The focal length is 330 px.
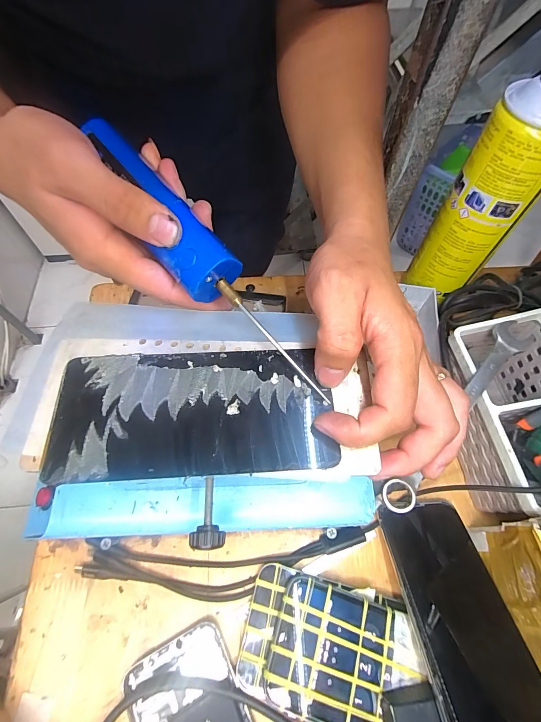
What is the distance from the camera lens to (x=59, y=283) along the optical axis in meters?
1.208

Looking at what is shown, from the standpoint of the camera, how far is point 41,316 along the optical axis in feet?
3.788

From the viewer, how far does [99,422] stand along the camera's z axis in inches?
7.18

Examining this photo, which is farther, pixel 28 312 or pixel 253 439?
pixel 28 312

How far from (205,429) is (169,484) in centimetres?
6.5

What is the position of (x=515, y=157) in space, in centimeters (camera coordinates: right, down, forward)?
(17.1, -14.2, 23.4)

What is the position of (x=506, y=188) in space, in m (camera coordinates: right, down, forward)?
(0.178, -0.130, 0.252)

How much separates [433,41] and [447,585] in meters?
0.387

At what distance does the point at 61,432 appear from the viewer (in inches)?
7.07

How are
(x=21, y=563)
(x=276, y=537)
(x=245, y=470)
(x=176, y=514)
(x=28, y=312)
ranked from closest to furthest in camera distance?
(x=245, y=470) < (x=176, y=514) < (x=276, y=537) < (x=21, y=563) < (x=28, y=312)

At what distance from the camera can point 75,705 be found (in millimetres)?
228

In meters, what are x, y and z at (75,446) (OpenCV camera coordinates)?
(-0.102, 0.045, 0.176)

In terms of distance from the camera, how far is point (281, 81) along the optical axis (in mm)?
289

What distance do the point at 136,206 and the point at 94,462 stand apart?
13.6 cm

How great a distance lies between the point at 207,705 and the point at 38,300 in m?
1.293

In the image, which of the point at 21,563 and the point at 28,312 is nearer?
the point at 21,563

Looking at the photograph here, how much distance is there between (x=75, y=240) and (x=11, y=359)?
3.644 ft

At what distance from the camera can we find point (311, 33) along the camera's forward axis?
258mm

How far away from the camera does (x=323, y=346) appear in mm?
176

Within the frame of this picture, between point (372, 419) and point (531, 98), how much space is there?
24.8 centimetres

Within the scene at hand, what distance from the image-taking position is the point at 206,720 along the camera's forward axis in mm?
222

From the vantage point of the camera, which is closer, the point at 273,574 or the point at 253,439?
the point at 253,439

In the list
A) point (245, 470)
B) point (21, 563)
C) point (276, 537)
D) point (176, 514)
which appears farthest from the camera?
point (21, 563)
